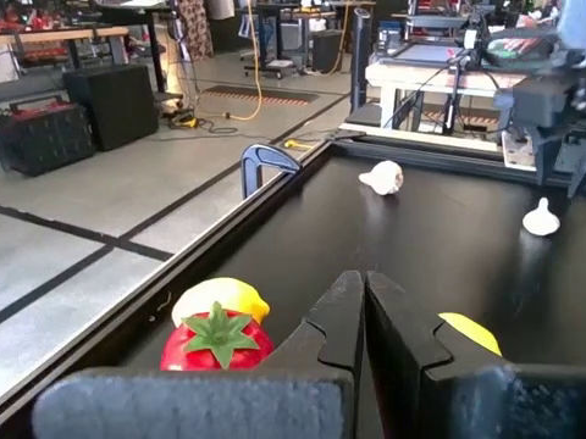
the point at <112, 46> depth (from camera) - 3.58 m
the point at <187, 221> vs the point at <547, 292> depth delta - 1.89 m
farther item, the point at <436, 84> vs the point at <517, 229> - The point at <436, 84>
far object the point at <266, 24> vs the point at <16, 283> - The point at <266, 24>
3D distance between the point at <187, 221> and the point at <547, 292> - 2.06 m
